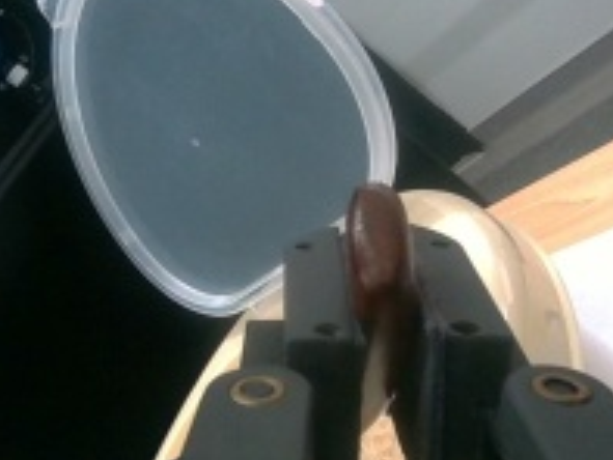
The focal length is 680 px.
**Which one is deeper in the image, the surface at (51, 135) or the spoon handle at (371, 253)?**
The surface at (51, 135).

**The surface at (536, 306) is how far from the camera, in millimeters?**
156 millimeters, roughly.

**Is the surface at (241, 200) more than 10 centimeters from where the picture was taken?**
yep

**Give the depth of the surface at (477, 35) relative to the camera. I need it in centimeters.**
It's 179.6 centimeters away.

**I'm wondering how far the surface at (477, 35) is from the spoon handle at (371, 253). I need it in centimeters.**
About 183.6 centimeters apart.

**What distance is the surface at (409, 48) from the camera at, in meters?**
The surface at (409, 48) sits about 1.868 meters away.

